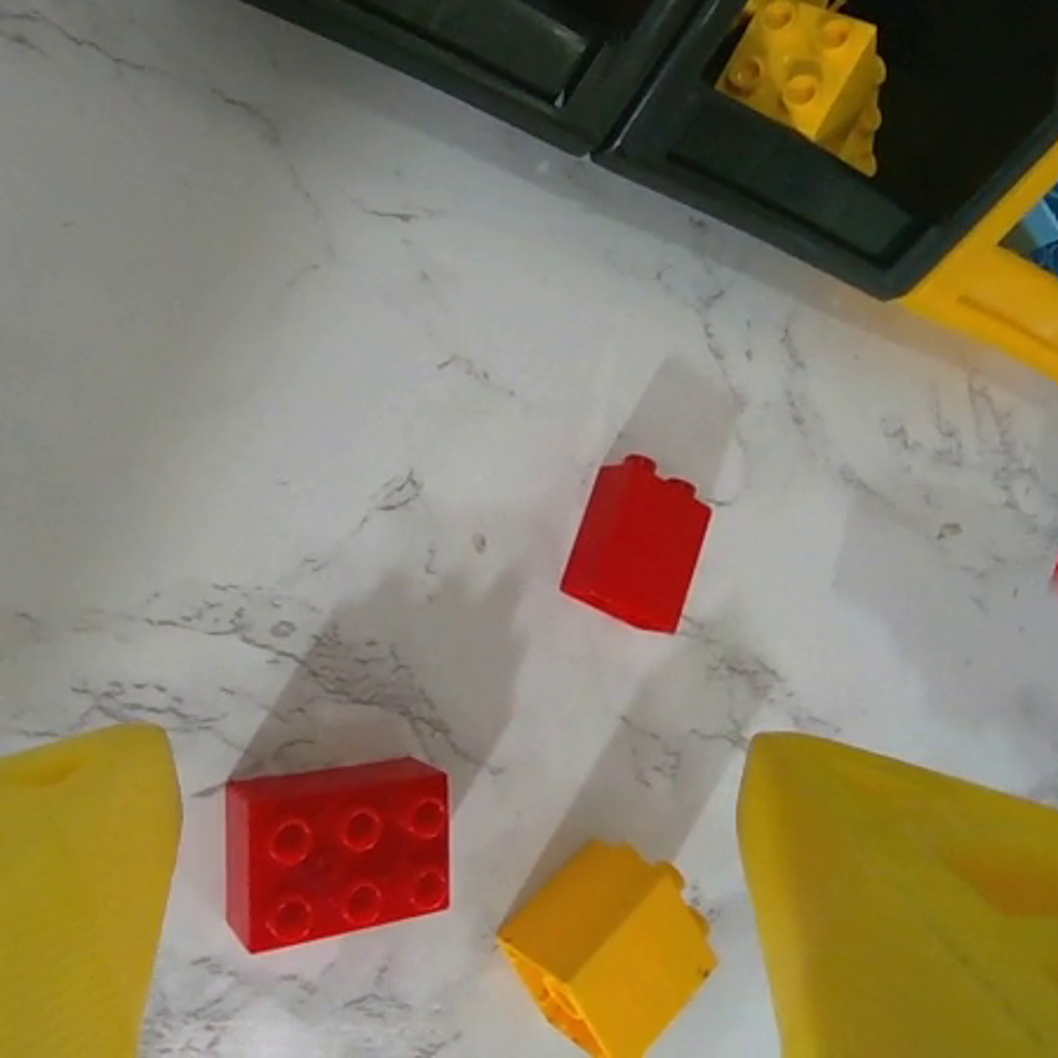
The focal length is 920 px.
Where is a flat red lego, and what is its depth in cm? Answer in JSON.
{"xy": [339, 849], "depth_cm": 19.9}
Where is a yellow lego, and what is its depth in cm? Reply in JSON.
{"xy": [607, 946], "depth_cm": 21.9}
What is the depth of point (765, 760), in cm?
8.8
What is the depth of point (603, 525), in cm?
25.1
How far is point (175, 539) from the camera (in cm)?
20.6
